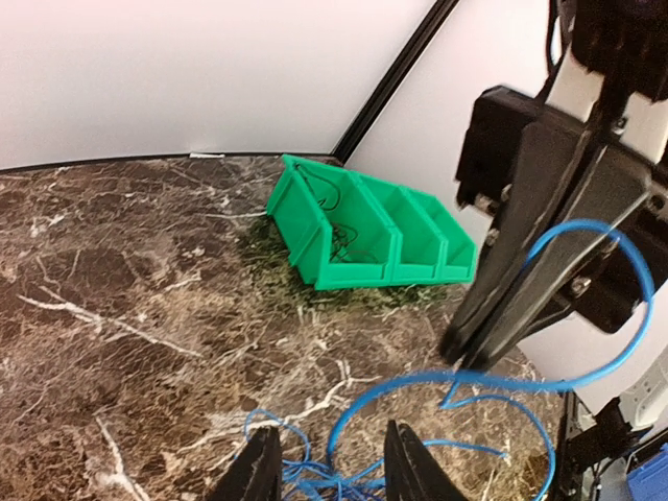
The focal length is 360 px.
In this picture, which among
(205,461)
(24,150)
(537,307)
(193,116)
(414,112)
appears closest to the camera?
(537,307)

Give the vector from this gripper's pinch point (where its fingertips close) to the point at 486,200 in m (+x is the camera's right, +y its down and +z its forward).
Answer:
(0.069, -0.076, 0.053)

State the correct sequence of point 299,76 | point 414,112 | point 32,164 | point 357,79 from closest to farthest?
point 32,164
point 299,76
point 357,79
point 414,112

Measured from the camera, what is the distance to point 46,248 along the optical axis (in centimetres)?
26.1

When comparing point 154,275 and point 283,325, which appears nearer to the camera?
point 154,275

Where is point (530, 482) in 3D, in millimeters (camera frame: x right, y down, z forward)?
(276, 310, 357)

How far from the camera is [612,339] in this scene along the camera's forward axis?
54.8cm

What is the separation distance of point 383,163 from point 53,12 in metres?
0.695

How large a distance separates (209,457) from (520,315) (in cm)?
24.2

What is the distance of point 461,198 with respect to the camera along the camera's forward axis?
0.521ft

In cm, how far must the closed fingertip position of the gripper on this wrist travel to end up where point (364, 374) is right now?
28.9

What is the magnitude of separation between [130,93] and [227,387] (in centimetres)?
36.4

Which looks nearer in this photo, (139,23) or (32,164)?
(139,23)

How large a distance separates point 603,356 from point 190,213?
2.607 ft

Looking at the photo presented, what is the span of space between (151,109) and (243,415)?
392mm

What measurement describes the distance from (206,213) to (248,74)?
23.3 cm

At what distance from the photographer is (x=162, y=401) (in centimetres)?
23.8

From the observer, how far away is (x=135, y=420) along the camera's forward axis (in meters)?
0.215

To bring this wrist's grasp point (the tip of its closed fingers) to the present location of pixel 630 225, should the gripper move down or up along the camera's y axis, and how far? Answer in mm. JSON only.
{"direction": "up", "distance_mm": 62}

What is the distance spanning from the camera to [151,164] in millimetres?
425

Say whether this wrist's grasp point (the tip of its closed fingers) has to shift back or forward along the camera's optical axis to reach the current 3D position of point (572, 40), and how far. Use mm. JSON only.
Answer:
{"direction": "back", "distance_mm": 20}

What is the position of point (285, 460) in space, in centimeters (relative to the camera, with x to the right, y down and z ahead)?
(-3.2, 16.7, 25.2)

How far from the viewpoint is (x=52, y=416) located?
0.179 meters

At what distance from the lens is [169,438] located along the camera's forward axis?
8.66 inches

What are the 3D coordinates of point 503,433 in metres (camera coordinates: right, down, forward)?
(0.244, 0.248, 0.405)

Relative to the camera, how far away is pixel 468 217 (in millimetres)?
697

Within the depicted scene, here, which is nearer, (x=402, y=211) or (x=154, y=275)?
(x=154, y=275)
